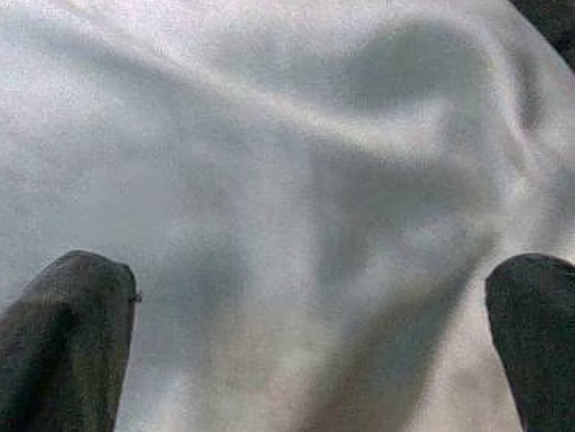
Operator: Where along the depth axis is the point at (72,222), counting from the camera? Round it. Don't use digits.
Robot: fifteen centimetres
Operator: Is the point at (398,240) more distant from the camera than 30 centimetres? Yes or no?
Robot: no
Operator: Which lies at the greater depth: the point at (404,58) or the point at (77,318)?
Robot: the point at (404,58)
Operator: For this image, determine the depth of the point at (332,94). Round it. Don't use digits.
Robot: fifteen centimetres
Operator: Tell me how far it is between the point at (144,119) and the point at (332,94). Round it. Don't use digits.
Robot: four centimetres
